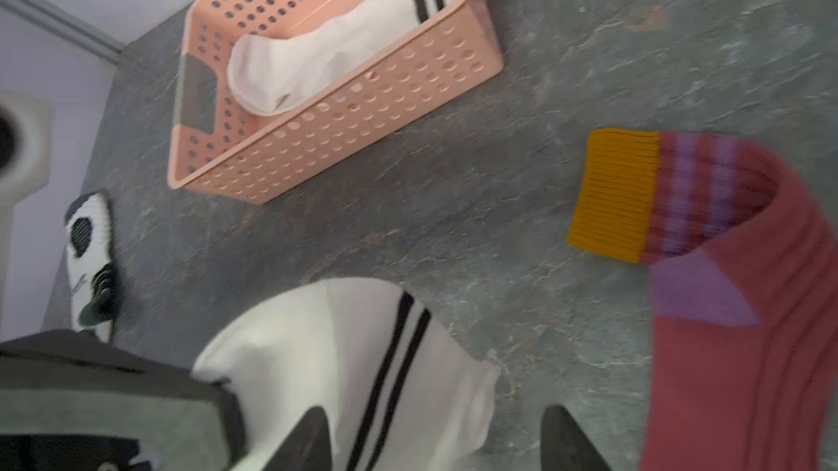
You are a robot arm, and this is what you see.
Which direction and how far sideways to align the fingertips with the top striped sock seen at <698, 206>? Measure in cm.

right 14

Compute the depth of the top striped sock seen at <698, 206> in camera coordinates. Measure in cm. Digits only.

23

